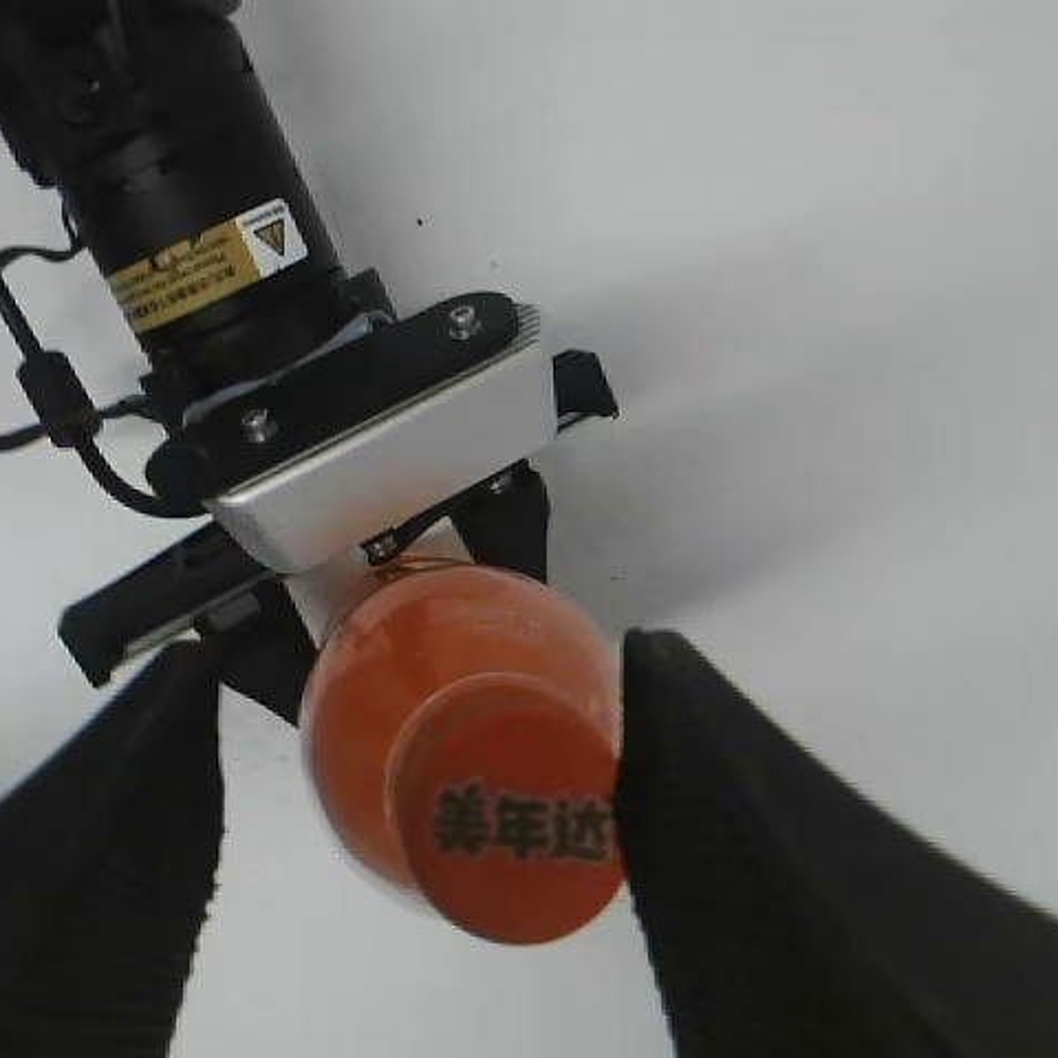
> quick check: the orange cap or the label seen at x=261, y=243 closer to cam?
1: the label
2: the orange cap
2
> i wonder if the label seen at x=261, y=243 is wider than 0.03 m
1: Yes
2: No
2
> what length is the label seen at x=261, y=243
1: 0.082 m
2: 0.046 m
2
